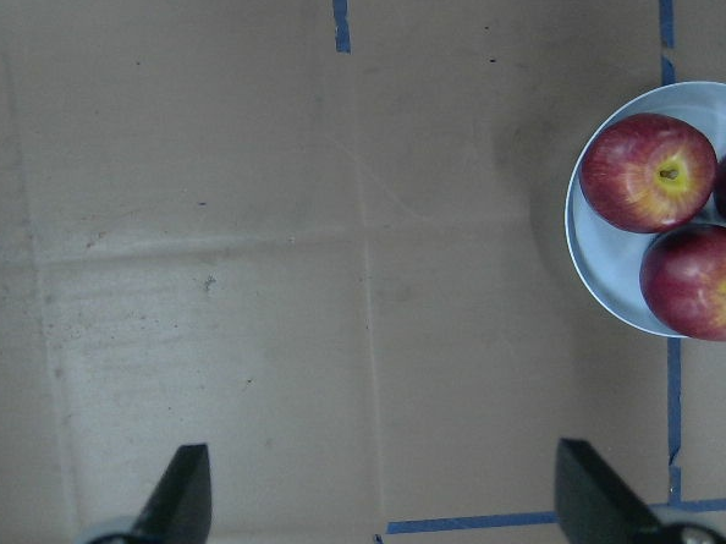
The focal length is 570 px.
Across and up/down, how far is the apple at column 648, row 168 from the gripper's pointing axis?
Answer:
right by 17.9 cm; up by 8.7 cm
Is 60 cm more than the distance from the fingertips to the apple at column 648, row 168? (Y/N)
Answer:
Y
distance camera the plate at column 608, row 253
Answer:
about 41.6 cm
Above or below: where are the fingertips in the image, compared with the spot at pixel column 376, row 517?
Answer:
above
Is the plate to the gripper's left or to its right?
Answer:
right
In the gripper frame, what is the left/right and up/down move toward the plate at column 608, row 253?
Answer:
right by 18.5 cm; up by 2.7 cm
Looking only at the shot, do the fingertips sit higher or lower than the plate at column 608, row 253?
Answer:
lower
